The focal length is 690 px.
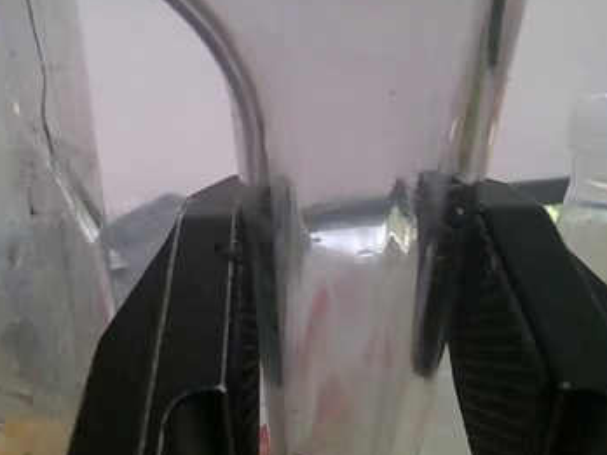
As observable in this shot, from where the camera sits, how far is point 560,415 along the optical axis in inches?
2.51

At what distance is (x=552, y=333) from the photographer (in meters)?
0.07

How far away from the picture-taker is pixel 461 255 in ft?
0.26

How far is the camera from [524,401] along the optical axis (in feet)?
0.22

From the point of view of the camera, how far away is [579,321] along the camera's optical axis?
0.07m

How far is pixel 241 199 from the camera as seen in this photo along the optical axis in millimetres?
81

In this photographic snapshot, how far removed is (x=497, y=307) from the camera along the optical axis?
72mm

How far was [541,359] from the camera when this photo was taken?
65 millimetres

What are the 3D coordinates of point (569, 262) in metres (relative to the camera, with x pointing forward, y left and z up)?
(0.073, -0.027, -0.003)

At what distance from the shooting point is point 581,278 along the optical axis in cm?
7.3
